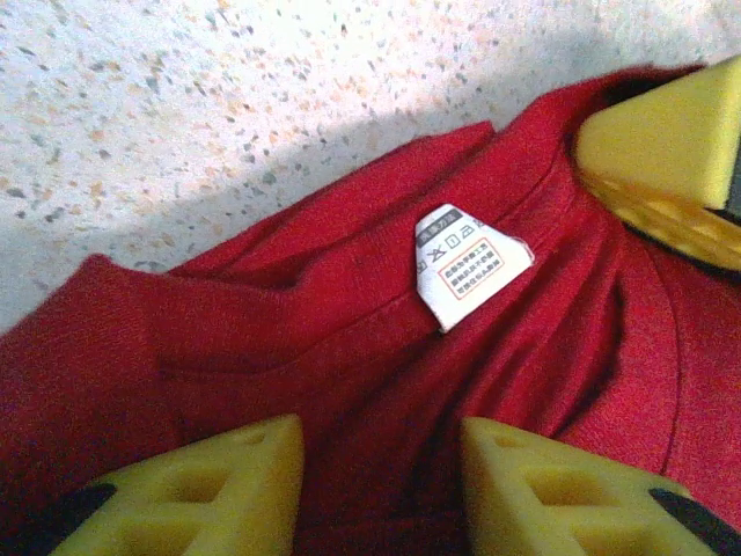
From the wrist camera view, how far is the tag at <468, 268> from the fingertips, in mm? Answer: Approximately 43 millimetres.
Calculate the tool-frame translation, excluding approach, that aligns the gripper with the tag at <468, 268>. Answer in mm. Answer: Move the gripper 20 millimetres right and 29 millimetres up.
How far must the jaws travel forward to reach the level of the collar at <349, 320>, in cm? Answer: Around 1.8 centimetres to go.
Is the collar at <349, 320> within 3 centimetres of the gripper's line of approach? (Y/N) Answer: Y
